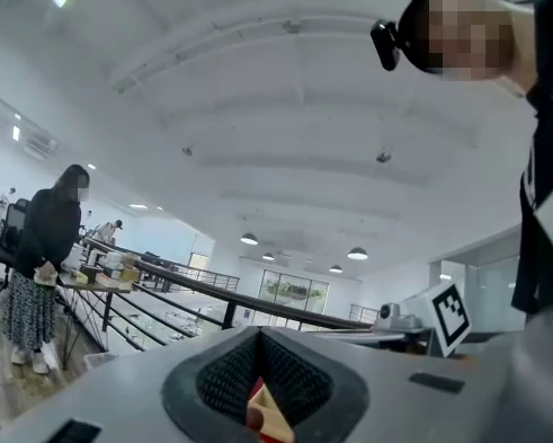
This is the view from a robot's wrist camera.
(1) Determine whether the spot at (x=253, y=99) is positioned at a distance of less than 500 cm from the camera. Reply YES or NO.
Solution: YES
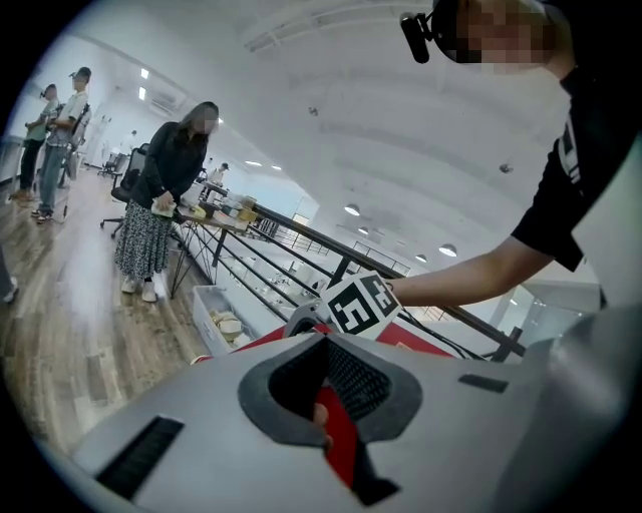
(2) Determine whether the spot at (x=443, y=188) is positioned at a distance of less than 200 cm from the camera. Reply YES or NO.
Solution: NO
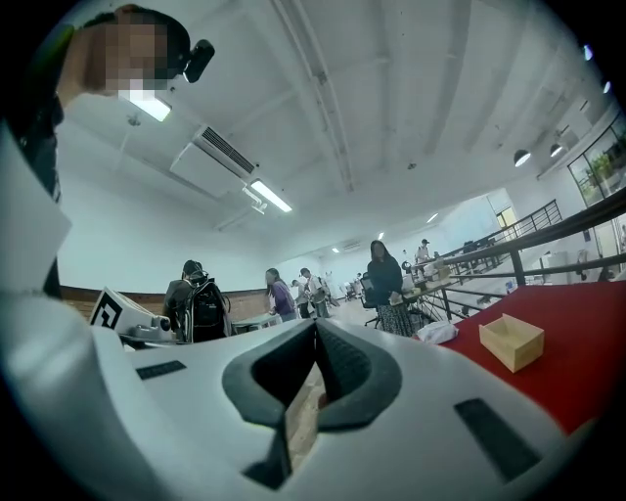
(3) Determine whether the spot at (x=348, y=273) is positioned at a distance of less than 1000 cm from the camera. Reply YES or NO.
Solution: YES
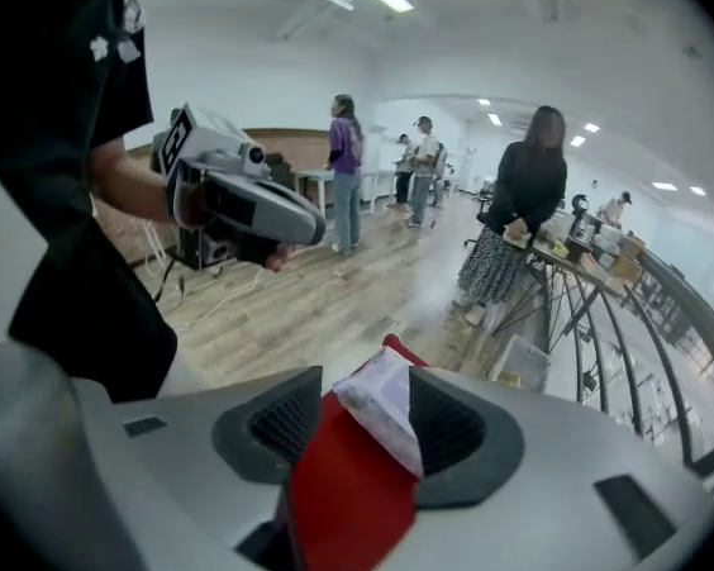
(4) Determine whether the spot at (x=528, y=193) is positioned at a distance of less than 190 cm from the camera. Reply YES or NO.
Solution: YES
